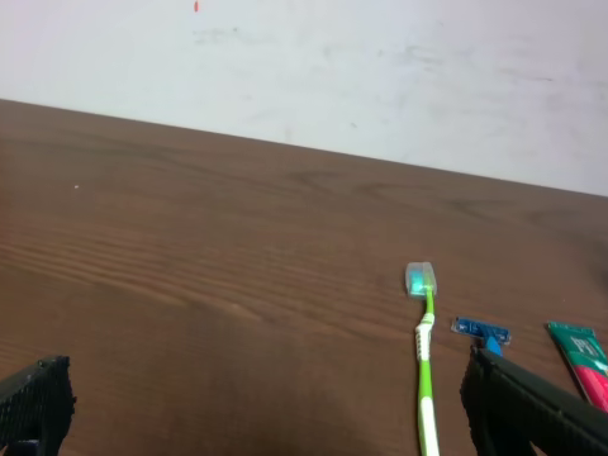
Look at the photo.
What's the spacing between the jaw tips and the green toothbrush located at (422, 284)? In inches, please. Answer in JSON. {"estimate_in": 11.7}
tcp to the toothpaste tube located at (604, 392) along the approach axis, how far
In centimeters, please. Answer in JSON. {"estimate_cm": 12.6}
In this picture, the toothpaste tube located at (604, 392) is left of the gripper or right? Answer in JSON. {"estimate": "right"}
